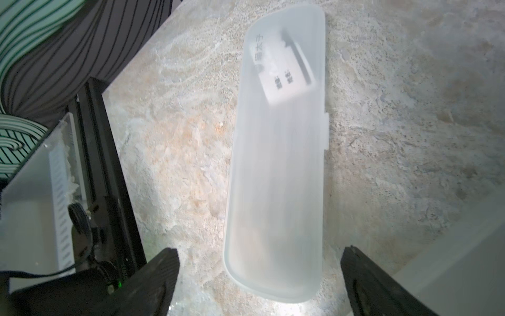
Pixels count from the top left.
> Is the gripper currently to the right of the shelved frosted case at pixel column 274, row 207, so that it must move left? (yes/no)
no
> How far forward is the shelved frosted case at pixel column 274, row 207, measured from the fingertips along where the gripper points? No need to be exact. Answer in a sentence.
The forward offset of the shelved frosted case at pixel column 274, row 207 from the gripper's fingertips along the gripper's pointing direction is 5 cm.
